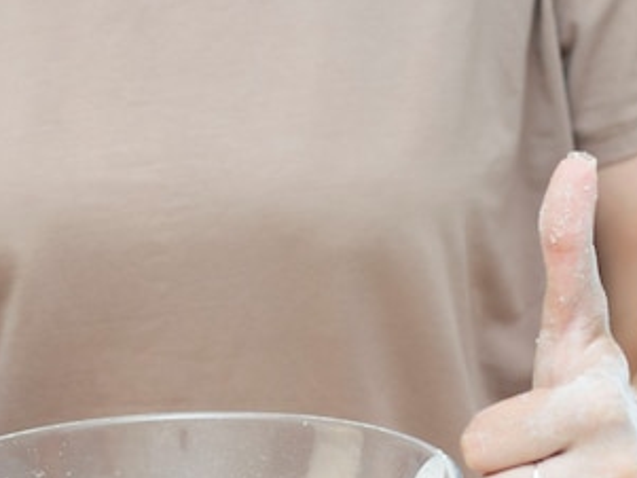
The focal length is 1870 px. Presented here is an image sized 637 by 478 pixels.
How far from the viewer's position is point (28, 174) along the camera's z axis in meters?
1.01

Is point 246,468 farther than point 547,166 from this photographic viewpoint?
No

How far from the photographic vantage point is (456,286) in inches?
41.6

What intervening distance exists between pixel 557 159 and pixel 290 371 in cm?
20

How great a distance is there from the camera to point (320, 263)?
40.2 inches

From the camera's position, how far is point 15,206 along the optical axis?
1010 millimetres

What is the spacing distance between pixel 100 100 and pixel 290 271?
140mm

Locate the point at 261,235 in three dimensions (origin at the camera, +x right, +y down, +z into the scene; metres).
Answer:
(-0.03, 0.00, 1.01)

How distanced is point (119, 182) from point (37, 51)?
0.30 feet

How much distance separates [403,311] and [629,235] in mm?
134

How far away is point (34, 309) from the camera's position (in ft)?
3.39

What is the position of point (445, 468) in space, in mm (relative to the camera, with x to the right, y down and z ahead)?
(52, 93, 759)

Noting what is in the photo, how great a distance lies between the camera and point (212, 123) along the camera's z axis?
101 cm

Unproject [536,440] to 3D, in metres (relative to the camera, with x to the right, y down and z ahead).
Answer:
(0.09, 0.08, 0.75)

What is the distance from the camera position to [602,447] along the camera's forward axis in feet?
2.51

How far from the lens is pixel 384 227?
3.34 feet

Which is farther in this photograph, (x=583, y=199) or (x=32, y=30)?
(x=32, y=30)

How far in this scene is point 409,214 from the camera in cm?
102

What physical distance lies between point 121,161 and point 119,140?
0.04 ft

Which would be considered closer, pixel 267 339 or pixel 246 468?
pixel 246 468

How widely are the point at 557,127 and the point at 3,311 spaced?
334mm
